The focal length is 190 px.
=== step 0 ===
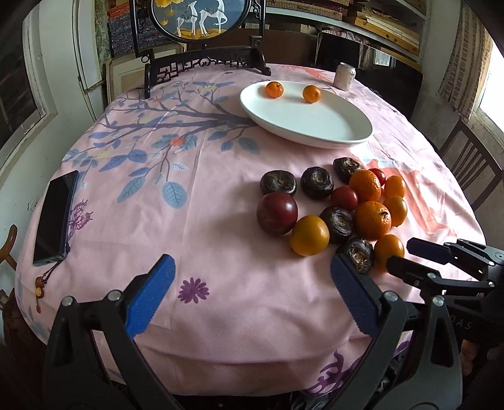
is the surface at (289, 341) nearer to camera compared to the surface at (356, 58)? yes
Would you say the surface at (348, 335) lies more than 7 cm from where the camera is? yes
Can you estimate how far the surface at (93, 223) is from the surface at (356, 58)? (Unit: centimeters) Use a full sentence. The estimated distance from the surface at (93, 223) to the surface at (356, 58) is 301.8 cm.
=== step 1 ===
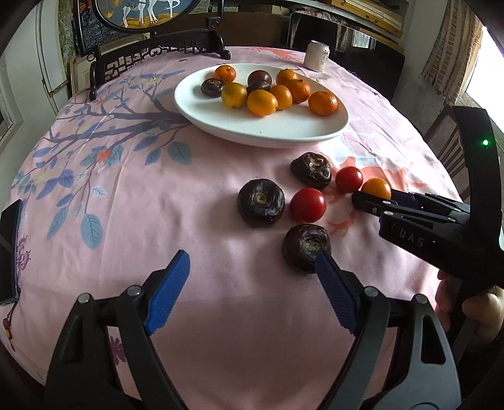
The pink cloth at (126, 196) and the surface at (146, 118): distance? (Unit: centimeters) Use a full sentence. The distance separating the pink cloth at (126, 196) and the surface at (146, 118) is roughly 14.5 cm.
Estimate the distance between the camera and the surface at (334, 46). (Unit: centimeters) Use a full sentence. Looking through the camera, the surface at (334, 46) is about 177.9 cm away.
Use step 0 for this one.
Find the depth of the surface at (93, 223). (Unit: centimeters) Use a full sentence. The distance from the camera to the surface at (93, 223) is 17.7 cm.
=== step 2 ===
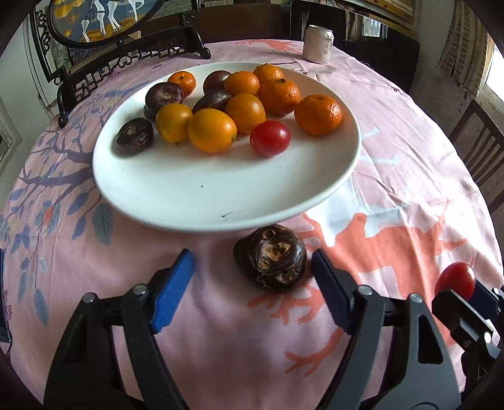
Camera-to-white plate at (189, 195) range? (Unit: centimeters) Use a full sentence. The depth of the white plate at (189, 195) is 13.8 cm.
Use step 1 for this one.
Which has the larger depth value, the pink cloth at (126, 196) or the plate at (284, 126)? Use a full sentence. Of the pink cloth at (126, 196) and the plate at (284, 126), the one with the larger depth is the plate.
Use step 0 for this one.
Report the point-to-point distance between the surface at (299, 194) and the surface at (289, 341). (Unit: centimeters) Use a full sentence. The 3D distance between the surface at (299, 194) and the surface at (289, 341) comes to 15.9 cm.
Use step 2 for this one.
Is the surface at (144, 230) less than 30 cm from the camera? yes
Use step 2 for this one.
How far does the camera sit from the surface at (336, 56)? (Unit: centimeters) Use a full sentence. The depth of the surface at (336, 56) is 38.6 cm.
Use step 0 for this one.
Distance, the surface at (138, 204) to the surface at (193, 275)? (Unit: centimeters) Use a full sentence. The segment joining the surface at (138, 204) and the surface at (193, 275) has a length of 11.2 cm.
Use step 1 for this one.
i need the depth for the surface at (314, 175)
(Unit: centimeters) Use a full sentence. The surface at (314, 175) is at a depth of 18.3 cm.
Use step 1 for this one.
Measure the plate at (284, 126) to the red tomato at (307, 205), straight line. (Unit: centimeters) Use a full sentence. A straight line from the plate at (284, 126) to the red tomato at (307, 205) would be 13.3 cm long.
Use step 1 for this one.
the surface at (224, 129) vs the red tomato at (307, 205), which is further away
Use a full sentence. In terms of distance to the camera, between the surface at (224, 129) and the red tomato at (307, 205) the larger belongs to the surface at (224, 129).
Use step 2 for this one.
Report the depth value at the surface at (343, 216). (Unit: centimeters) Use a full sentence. The estimated depth of the surface at (343, 216) from the camera is 13.7 cm.
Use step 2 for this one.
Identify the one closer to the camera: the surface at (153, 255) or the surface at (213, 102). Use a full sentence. Of the surface at (213, 102) and the surface at (153, 255), the one nearer the lens is the surface at (153, 255).
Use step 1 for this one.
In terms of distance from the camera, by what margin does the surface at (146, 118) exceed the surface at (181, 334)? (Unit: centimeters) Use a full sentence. The additional distance from the camera to the surface at (146, 118), beyond the surface at (181, 334), is 13.5 cm.
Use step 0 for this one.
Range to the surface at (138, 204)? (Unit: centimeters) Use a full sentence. The depth of the surface at (138, 204) is 20.0 cm.
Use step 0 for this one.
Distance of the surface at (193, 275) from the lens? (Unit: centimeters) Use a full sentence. The depth of the surface at (193, 275) is 15.6 cm.
